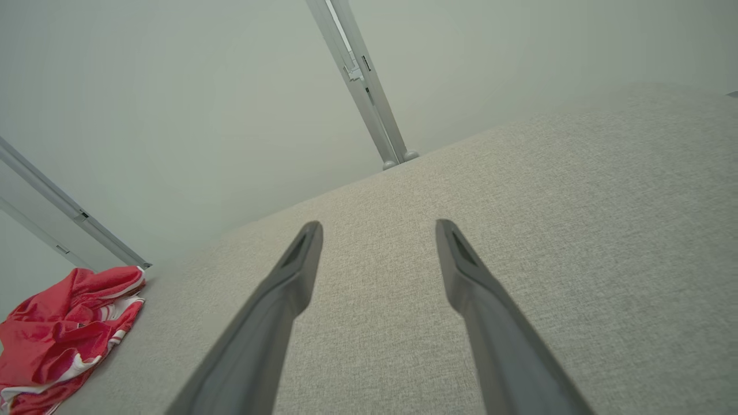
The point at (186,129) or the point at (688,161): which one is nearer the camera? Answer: the point at (688,161)
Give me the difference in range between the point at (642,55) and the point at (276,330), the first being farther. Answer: 548 millimeters
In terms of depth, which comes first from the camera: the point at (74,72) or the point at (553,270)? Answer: the point at (553,270)
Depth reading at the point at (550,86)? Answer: 667 millimeters
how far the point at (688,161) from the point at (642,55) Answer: 602 millimeters
